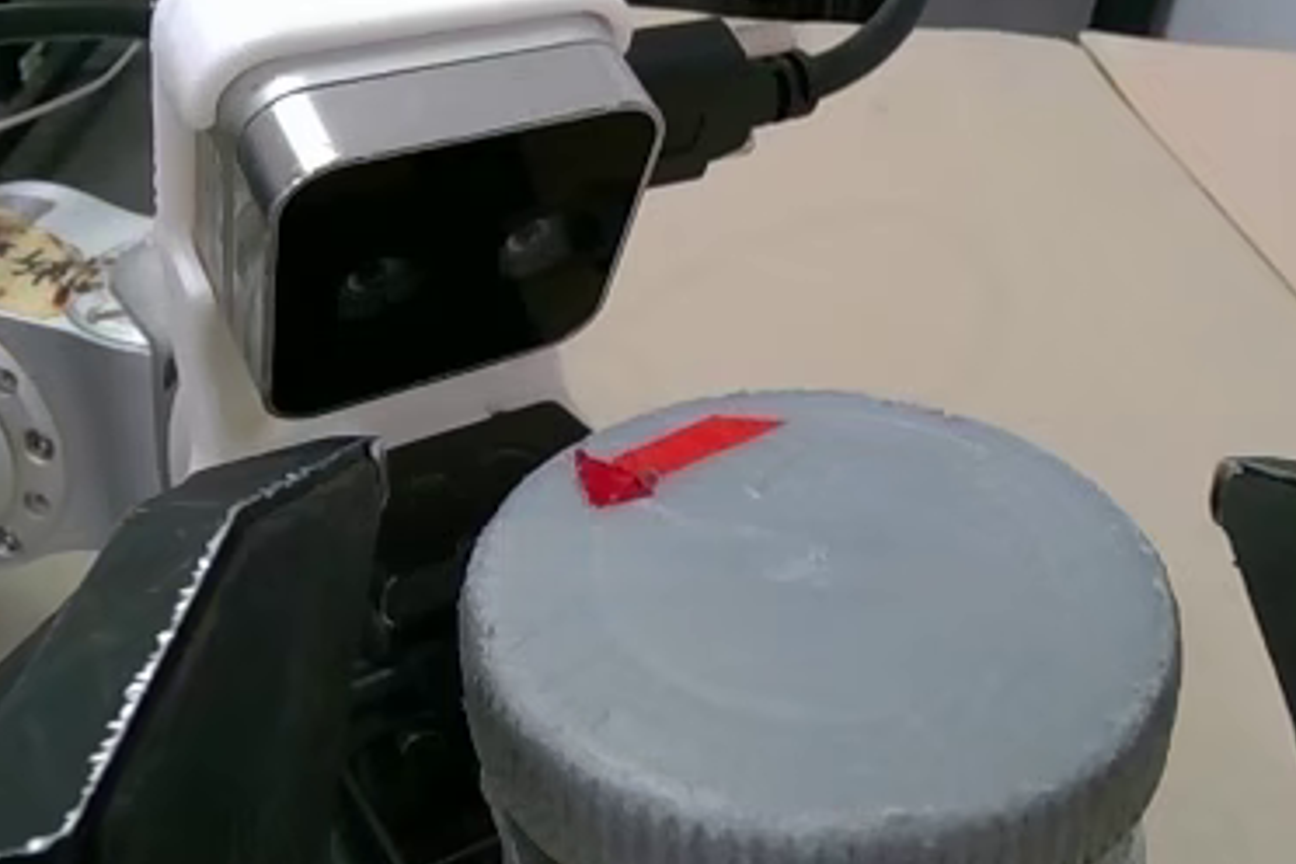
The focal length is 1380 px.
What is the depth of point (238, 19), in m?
0.12
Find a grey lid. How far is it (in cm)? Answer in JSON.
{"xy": [841, 688], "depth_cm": 7.9}
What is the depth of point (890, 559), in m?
0.09
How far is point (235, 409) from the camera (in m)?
0.15
